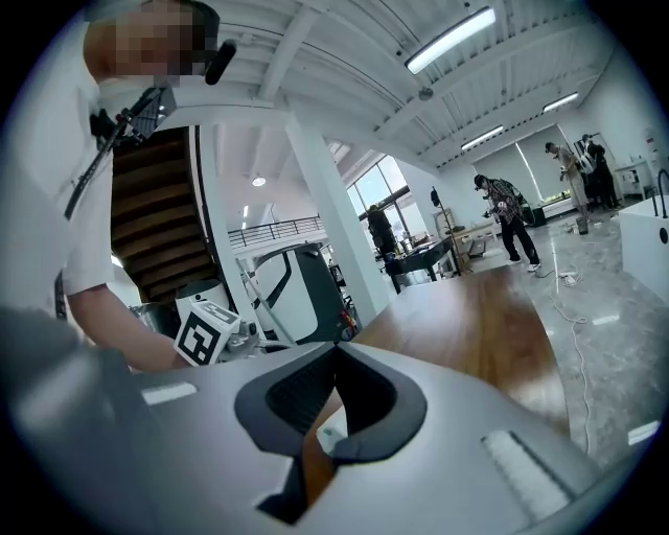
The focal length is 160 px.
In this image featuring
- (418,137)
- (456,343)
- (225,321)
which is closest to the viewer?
(225,321)

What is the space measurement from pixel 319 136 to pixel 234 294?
1578 millimetres

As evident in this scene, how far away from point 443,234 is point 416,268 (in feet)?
15.884

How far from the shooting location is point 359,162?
5.850 m

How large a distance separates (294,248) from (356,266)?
0.613 meters

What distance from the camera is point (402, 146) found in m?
2.822

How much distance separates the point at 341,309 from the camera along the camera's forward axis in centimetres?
148.5

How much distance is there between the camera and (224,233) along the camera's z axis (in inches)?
35.46

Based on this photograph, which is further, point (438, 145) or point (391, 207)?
point (391, 207)

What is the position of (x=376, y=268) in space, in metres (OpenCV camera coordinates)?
(0.339, 0.019, 1.276)

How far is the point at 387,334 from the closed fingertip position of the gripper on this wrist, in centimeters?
50.8

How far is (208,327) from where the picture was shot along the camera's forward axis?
0.139 meters

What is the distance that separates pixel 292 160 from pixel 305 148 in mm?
4987

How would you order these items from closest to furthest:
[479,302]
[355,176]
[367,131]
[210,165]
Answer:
[479,302]
[210,165]
[367,131]
[355,176]

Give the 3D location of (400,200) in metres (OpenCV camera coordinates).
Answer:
(2.727, -2.751, 6.062)

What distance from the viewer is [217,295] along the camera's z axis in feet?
4.485

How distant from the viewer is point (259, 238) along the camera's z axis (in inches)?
258.00

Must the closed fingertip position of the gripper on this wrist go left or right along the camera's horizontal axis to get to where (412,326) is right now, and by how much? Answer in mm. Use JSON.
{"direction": "right", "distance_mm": 282}

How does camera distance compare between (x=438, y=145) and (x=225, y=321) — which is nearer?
(x=225, y=321)

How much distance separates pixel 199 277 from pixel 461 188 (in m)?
7.014

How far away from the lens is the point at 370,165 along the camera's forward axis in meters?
6.351

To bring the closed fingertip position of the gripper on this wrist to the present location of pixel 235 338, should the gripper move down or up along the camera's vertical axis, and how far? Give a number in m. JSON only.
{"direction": "down", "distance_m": 0.039}

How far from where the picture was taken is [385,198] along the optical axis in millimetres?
6422

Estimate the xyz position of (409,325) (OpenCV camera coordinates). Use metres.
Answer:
(0.270, 0.220, 0.529)

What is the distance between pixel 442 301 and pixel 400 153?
3.414 meters

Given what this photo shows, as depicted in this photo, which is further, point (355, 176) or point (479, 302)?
point (355, 176)

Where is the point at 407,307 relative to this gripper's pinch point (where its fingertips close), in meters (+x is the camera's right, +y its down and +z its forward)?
(0.335, 0.140, 0.570)
